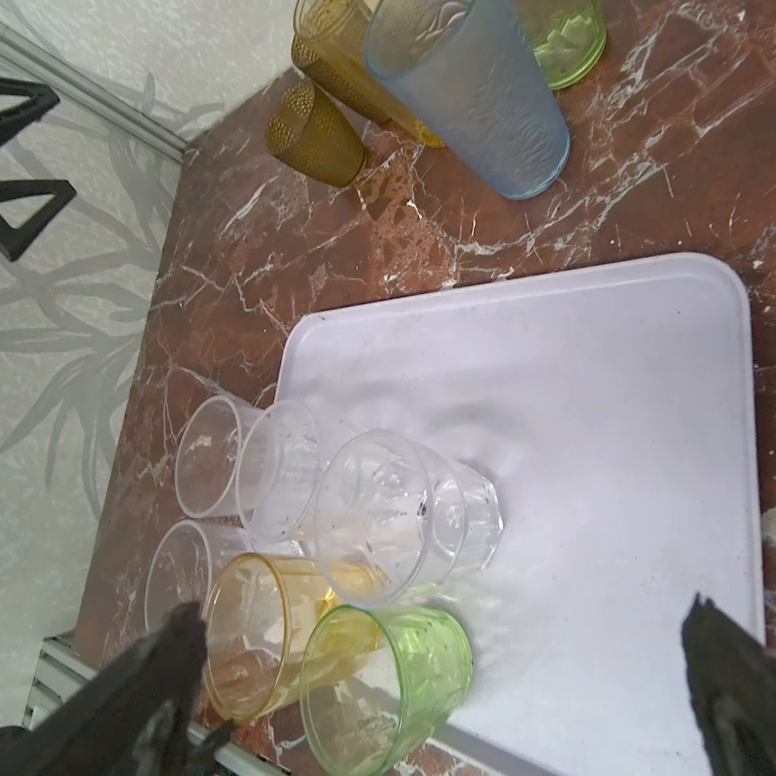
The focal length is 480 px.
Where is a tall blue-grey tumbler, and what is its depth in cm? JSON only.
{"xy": [449, 53], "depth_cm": 24.4}
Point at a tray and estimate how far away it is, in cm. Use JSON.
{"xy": [577, 379], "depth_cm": 29.9}
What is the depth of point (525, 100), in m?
0.290
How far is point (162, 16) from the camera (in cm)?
63.9
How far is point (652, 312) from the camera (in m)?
0.283
